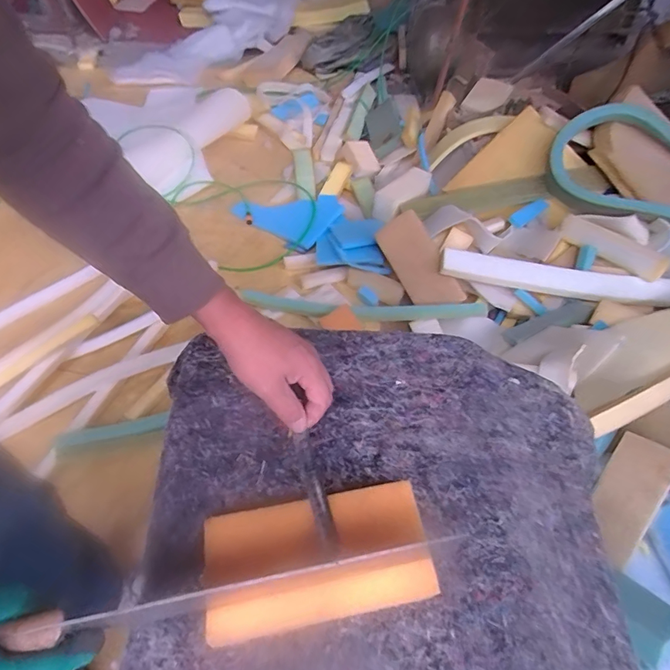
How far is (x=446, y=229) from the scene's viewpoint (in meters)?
1.465

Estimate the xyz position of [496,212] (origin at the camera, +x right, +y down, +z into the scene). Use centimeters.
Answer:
(53.6, -40.7, 153.3)

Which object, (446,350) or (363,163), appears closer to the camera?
(446,350)

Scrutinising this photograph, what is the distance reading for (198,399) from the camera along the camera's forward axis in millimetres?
556

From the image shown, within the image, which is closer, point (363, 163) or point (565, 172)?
point (565, 172)

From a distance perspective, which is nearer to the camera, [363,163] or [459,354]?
[459,354]

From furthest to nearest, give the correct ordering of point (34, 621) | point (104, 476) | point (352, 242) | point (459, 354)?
point (352, 242) → point (104, 476) → point (459, 354) → point (34, 621)

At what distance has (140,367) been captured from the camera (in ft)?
4.201

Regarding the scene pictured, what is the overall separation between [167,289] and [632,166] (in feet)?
4.325

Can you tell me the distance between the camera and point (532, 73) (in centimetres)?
187.7

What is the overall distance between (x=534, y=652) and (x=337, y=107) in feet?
8.739

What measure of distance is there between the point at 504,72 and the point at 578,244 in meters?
1.202

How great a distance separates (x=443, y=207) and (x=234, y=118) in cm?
146.5

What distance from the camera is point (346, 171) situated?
1.912 m

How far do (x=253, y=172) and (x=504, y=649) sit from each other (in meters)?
1.998

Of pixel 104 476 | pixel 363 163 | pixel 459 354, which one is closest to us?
pixel 459 354

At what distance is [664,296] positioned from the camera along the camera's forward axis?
1.159m

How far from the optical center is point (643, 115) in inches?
46.68

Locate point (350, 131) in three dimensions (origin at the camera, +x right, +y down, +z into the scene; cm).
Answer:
(8.0, -104.6, 236.4)

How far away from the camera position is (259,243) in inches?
67.03

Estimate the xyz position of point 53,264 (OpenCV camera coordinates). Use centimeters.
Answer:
(-125.1, -31.1, 204.6)

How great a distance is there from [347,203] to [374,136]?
1.618ft

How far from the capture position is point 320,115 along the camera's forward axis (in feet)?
7.963
